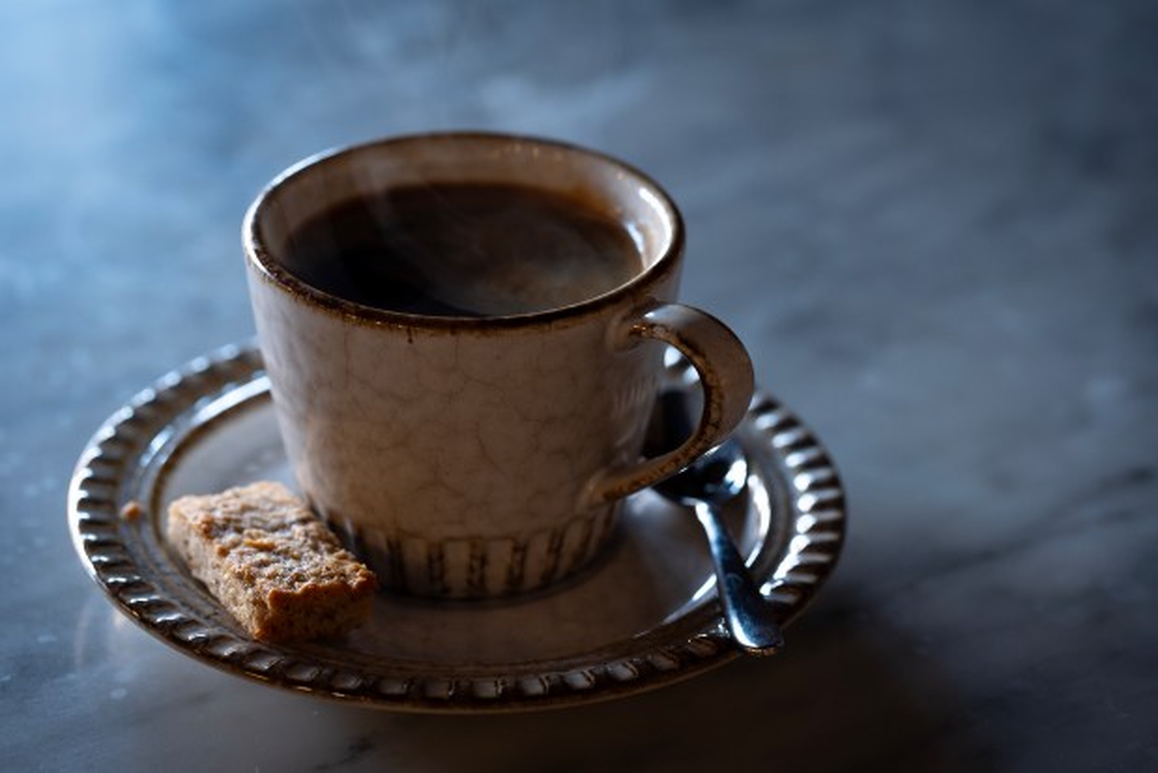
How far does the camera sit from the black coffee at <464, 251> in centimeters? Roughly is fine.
47 cm

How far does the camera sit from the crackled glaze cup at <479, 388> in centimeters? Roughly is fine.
41 cm

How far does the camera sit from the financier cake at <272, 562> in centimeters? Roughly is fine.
43 cm

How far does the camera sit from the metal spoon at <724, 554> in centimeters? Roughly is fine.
44 cm

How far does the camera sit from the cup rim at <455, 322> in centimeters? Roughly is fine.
40 cm

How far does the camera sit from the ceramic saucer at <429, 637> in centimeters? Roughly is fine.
43 cm

